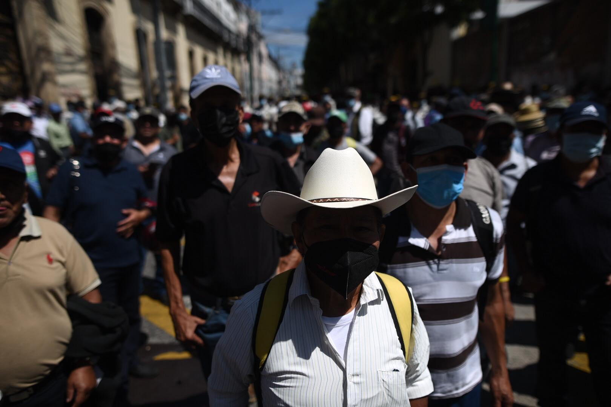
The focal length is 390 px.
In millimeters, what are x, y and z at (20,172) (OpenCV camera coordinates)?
(-1462, -159, 2020)

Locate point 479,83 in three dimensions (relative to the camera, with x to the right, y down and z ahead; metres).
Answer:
(10.55, -7.29, 23.84)

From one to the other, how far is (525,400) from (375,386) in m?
2.48

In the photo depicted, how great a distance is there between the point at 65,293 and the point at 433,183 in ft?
6.71

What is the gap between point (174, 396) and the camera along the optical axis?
10.9 ft

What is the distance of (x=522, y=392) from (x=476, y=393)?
1.49 m

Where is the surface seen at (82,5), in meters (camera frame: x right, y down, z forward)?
(-9.81, -8.69, 17.31)

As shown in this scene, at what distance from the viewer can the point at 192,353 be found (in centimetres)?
391

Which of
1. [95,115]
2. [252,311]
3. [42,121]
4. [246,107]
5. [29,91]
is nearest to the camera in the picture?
[252,311]

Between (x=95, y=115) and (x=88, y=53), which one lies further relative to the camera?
(x=88, y=53)

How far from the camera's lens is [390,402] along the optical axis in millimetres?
1423

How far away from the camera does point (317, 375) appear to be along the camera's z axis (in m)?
1.37

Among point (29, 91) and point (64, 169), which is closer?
point (64, 169)

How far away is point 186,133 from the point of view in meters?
6.67

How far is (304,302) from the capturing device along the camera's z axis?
147 cm

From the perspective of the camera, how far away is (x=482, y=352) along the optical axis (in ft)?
8.25

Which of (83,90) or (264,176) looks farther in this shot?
(83,90)

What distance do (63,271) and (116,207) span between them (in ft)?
4.07

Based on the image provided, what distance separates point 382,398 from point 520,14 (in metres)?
23.7

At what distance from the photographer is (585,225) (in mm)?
2461

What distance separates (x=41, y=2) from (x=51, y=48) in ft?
5.43

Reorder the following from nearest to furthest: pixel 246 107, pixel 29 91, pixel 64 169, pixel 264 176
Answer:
1. pixel 264 176
2. pixel 64 169
3. pixel 246 107
4. pixel 29 91

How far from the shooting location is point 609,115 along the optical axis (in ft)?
21.0
